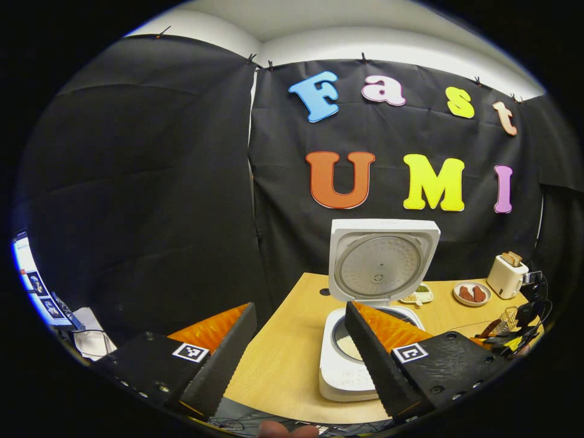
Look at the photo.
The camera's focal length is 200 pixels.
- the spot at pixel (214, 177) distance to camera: 30 inches.
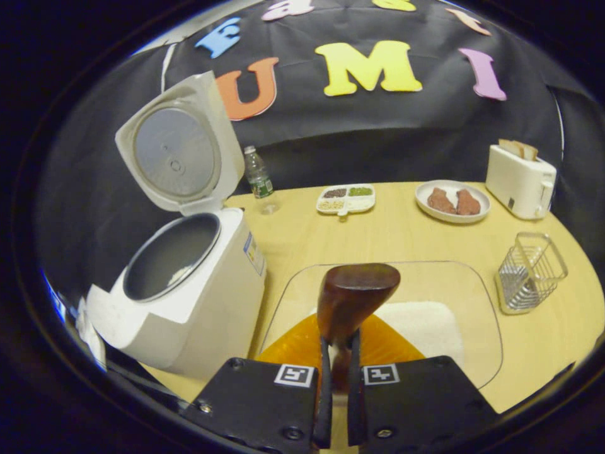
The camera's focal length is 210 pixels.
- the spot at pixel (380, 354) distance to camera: 3 inches.
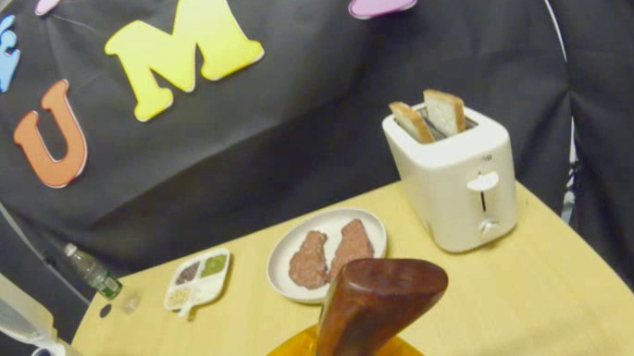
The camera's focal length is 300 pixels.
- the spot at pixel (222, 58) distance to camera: 24 inches.
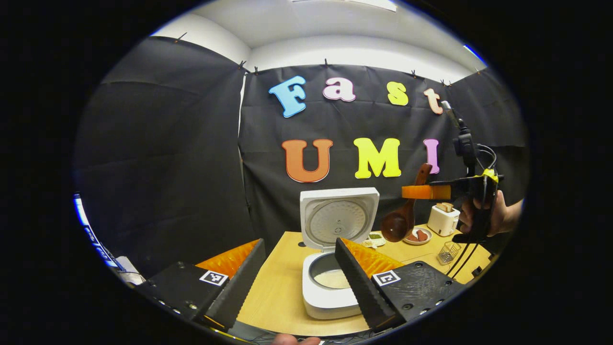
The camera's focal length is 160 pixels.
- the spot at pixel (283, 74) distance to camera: 35 inches.
